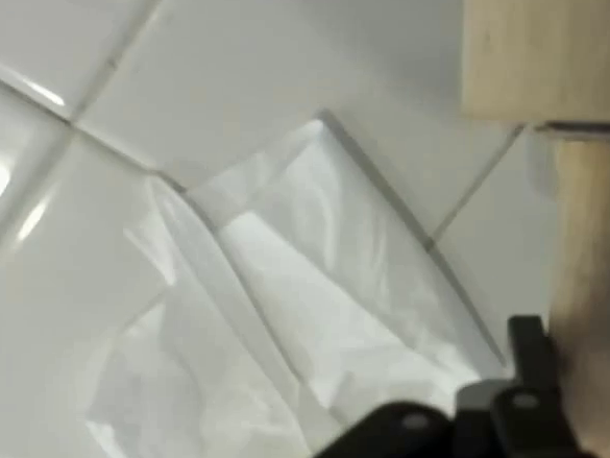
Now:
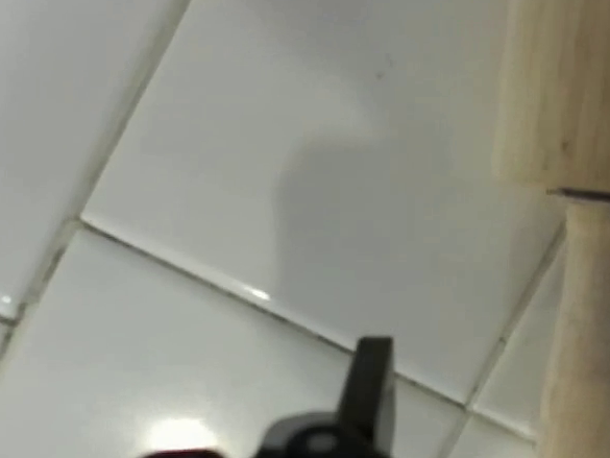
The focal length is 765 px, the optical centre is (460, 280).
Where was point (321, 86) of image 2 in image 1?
out of view
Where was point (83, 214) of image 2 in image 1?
out of view
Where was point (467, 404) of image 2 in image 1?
[73, 120]
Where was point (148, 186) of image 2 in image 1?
out of view
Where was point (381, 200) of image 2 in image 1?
out of view
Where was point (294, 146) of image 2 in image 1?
out of view
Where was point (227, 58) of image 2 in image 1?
out of view
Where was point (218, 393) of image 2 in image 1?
out of view
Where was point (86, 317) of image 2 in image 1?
out of view
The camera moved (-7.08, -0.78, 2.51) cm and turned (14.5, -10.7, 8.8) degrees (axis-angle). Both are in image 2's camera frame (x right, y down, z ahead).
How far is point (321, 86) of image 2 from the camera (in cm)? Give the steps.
In image 1: out of view, so can't triangulate
Depth by eye ≈ 19.2 cm
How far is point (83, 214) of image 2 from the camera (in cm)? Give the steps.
In image 1: out of view, so can't triangulate
Depth by eye ≈ 18.6 cm
